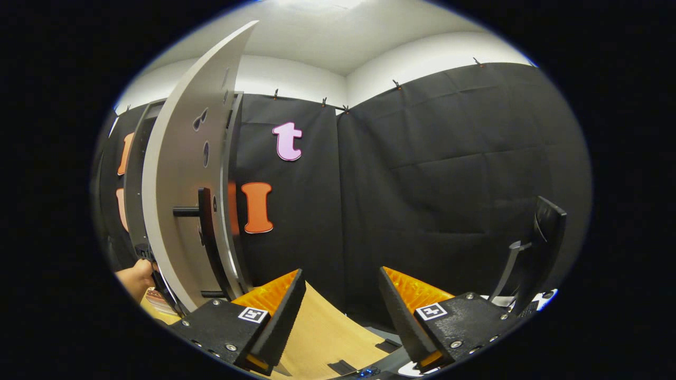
What's the distance to pixel (365, 194) from the camera position?
A. 98.0 centimetres
B. 172.5 centimetres
C. 55.7 centimetres
A.
Need the camera-distance difference: pixel (359, 198) minus pixel (473, 185).
A. 22.6 centimetres
B. 10.5 centimetres
C. 48.6 centimetres
C.
distance from pixel (233, 148) to pixel (359, 198)?
A. 272.0 centimetres
B. 178.7 centimetres
C. 77.1 centimetres
D. 117.4 centimetres
C.
How far does pixel (426, 246) lie from the point of view of this shot?
A. 32.8 centimetres
B. 70.1 centimetres
C. 15.3 centimetres
B.
Which would the camera see as farther away: pixel (347, 314) or pixel (233, 148)?
A. pixel (233, 148)
B. pixel (347, 314)
B.
i need the depth for pixel (351, 193)
A. 104.4 centimetres
B. 23.5 centimetres
C. 49.6 centimetres
A.
Distance, pixel (365, 194) to pixel (426, 246)?
A. 87.5 centimetres
B. 47.8 centimetres
C. 292.8 centimetres
D. 160.1 centimetres
B.
